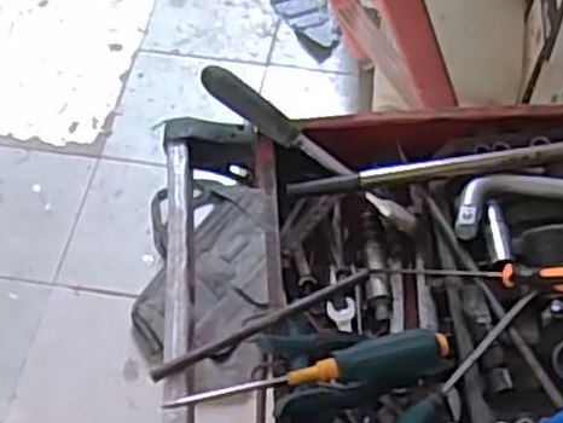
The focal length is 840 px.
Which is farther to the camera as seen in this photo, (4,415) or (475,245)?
(4,415)

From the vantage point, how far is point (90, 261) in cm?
166.2

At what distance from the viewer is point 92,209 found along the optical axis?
1718mm

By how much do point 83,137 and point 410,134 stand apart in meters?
1.157

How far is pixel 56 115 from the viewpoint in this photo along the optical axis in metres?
1.848

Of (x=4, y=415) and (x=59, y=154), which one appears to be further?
(x=59, y=154)

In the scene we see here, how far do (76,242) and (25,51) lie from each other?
54.1 centimetres

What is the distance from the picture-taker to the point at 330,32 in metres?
1.912

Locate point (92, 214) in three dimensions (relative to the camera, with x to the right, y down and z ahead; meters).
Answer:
(-0.380, 0.006, 1.709)

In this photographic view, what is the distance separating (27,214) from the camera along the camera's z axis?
5.687 feet

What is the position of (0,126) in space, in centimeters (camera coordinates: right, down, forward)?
(-60.9, -18.4, 185.2)

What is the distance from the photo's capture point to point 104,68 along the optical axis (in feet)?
6.245

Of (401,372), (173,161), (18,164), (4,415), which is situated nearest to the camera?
(401,372)

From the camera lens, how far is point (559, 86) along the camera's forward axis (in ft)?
5.024

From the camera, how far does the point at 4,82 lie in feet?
6.288

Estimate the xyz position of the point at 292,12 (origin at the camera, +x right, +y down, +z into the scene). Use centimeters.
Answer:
(2.8, -46.5, 198.2)

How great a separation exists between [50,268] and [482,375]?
1.163 metres

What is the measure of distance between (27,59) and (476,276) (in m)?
1.489

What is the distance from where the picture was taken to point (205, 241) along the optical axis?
5.399 feet

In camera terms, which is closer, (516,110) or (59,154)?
(516,110)

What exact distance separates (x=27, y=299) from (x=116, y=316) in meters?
0.186

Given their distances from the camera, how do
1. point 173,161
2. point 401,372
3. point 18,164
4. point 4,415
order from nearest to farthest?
point 401,372 < point 173,161 < point 4,415 < point 18,164

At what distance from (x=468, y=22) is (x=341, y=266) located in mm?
1024
